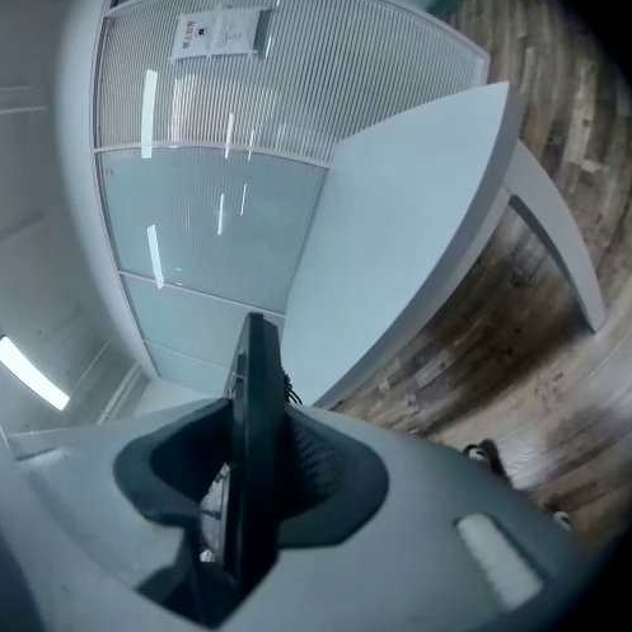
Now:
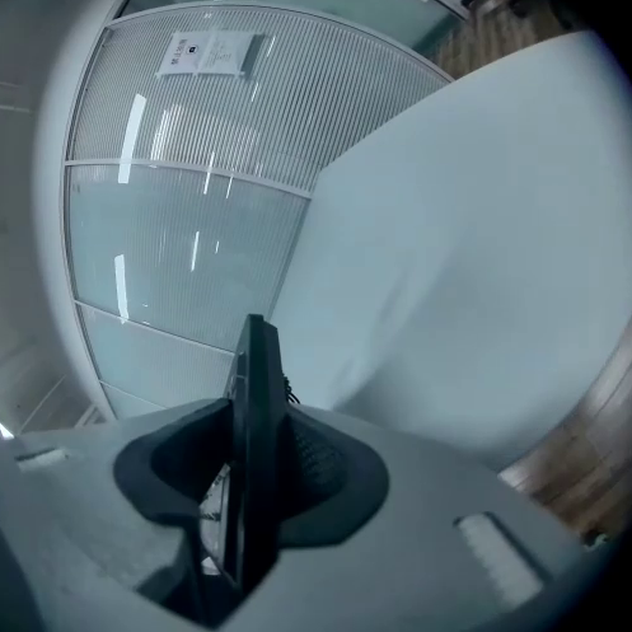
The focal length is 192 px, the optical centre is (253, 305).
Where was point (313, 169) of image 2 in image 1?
[330, 140]
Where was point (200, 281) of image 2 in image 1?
[228, 244]
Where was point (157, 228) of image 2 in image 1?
[187, 200]
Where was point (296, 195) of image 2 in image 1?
[315, 165]
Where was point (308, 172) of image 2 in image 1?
[325, 143]
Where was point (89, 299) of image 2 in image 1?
[130, 268]
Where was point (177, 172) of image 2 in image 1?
[197, 149]
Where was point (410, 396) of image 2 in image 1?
[353, 307]
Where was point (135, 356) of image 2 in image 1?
[173, 314]
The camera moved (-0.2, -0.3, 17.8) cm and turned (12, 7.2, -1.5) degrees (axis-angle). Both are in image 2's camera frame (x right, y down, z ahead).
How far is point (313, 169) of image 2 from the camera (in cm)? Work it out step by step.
Match in image 1: (330, 140)
Lens distortion: too large to triangulate
Depth: about 77.9 cm
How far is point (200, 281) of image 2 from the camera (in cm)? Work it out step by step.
Match in image 1: (228, 244)
Lens distortion: small
With the camera's turn undone = (228, 244) rotated by (-12, -7.2, 1.5) degrees = (206, 284)
Parallax in x = 206 - 200 = 6 px, too small to triangulate
Depth: about 109.9 cm
